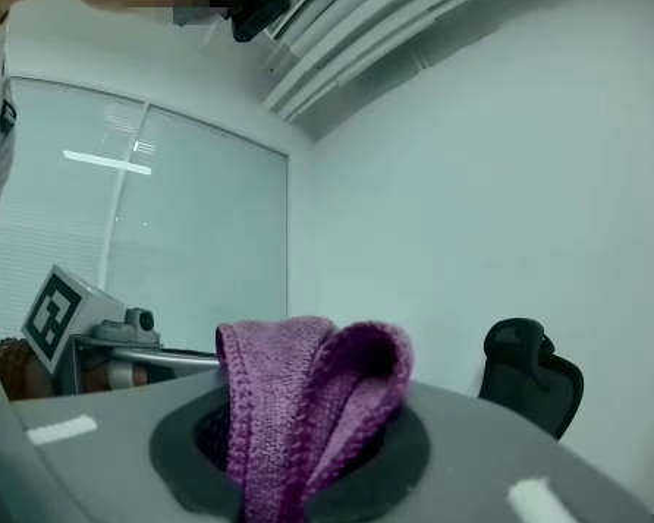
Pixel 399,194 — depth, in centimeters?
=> About 141.6 cm.
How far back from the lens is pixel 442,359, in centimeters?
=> About 109.2 cm.
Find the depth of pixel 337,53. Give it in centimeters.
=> About 136.2 cm.
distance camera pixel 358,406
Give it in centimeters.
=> About 7.7 cm.
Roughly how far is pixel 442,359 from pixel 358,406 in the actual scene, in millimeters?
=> About 1271 mm.
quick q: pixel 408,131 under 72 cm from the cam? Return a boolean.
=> False
